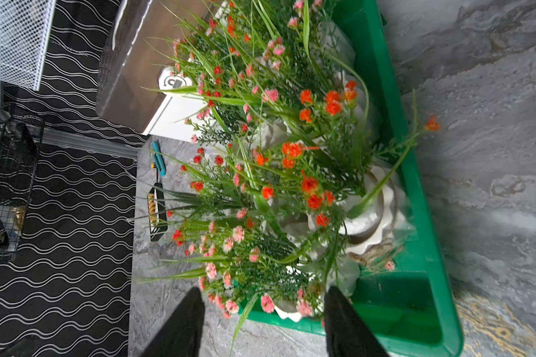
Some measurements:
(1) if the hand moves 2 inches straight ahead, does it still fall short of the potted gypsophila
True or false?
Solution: true
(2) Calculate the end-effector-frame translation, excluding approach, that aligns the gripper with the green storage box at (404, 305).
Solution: right by 5.4 inches, down by 5.3 inches
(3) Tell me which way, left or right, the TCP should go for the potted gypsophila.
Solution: right
